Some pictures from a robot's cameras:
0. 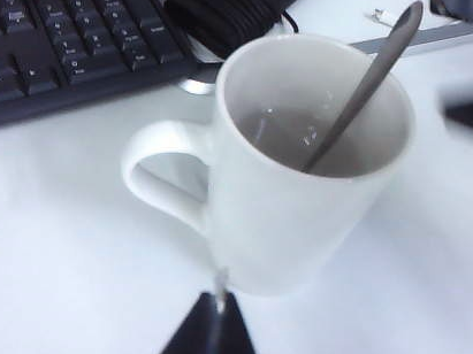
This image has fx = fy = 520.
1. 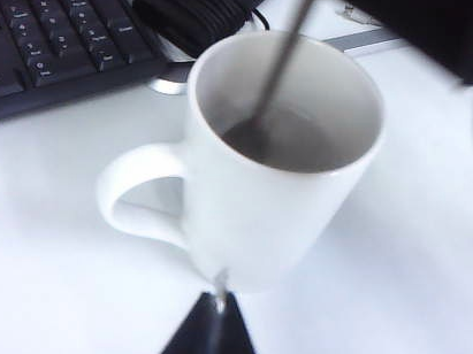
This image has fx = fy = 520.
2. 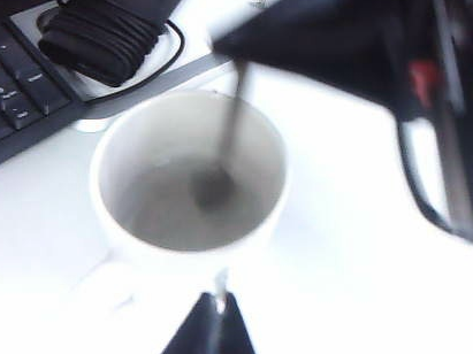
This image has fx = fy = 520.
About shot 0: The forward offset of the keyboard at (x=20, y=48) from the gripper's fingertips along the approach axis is 24.0 centimetres.
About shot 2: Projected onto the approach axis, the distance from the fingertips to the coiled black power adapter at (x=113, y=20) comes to 30.5 centimetres.
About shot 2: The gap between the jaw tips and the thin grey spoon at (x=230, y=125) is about 16.3 centimetres.
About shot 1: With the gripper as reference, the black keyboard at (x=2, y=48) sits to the left.
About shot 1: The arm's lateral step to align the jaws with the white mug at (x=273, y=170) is 0.9 centimetres right.
